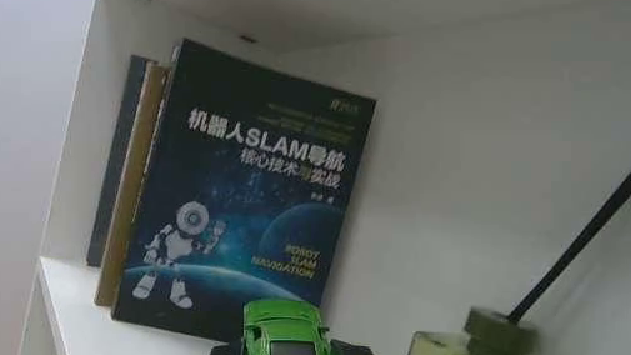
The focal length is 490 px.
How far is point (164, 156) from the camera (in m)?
0.41
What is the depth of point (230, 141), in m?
0.41
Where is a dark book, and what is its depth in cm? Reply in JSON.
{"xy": [259, 146], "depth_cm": 41.3}
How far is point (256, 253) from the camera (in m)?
0.43
